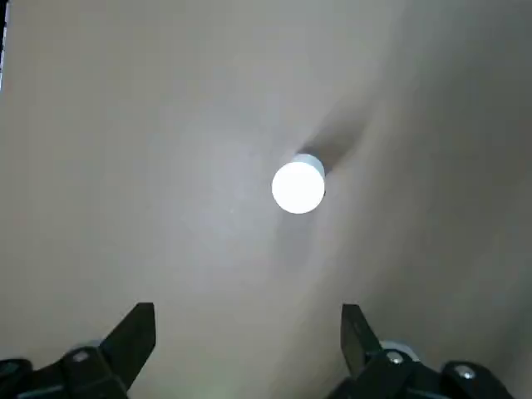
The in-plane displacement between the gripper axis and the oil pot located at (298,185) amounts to 40 millimetres right and 44 millimetres up.
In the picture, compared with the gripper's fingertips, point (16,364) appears lower.
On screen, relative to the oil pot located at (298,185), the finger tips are lower.
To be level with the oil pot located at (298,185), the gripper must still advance 220 millimetres.
